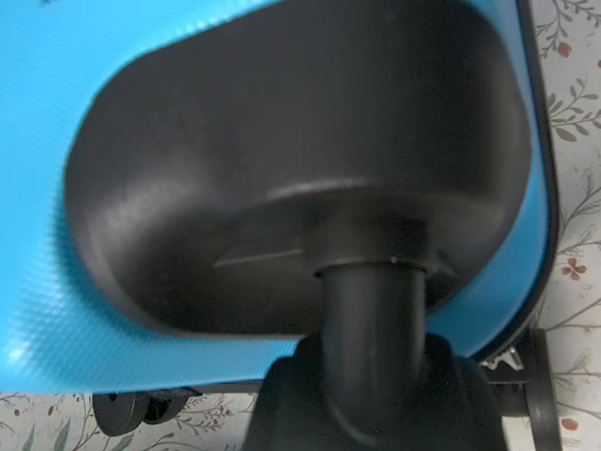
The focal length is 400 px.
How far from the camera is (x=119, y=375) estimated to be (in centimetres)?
9.2

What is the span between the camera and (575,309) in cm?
20.4

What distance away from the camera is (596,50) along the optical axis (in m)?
0.22

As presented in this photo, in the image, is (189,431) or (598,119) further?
(189,431)

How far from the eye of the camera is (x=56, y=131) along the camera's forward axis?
0.08 metres

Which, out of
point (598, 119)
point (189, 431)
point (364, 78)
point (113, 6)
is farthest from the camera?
point (189, 431)

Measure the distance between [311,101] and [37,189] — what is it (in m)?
0.06

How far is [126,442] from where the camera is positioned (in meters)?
0.37

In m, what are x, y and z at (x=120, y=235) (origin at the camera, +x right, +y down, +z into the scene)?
(-0.027, 0.001, 0.069)

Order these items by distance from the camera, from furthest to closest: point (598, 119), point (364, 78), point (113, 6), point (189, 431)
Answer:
point (189, 431)
point (598, 119)
point (113, 6)
point (364, 78)

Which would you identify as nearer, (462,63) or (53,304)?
(462,63)

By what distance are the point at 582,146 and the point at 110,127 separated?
252mm

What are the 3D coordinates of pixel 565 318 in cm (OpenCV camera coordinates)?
(15.2, 5.1, 20.6)

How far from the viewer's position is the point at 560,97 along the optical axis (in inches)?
8.96

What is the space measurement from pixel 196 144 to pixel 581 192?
0.781 feet

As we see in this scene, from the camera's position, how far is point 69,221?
7.6cm

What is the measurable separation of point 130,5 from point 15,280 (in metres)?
0.05

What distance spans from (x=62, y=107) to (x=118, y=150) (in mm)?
24

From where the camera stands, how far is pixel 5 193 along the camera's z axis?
89 millimetres

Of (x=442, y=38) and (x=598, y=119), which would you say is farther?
(x=598, y=119)

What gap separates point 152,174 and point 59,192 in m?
0.03

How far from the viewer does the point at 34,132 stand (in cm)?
8.7

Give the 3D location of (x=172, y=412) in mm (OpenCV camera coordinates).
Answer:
(-94, 136, 341)
